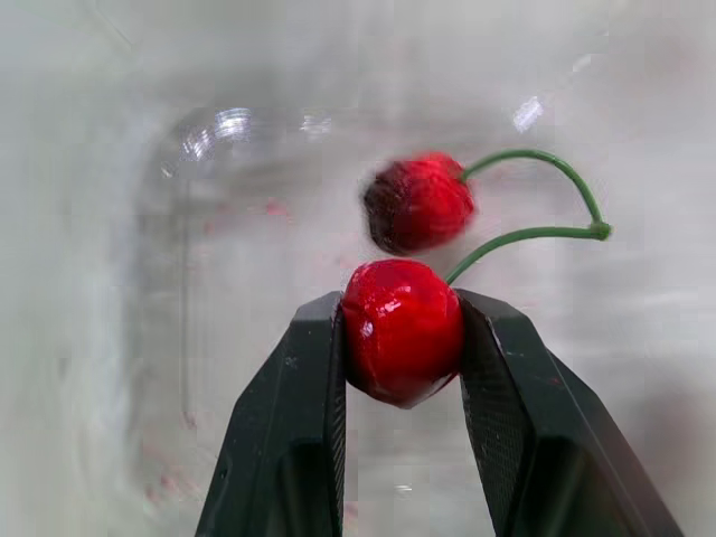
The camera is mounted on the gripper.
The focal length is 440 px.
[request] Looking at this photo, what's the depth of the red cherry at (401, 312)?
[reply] 8.0 centimetres
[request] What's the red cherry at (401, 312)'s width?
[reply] 2.2 centimetres
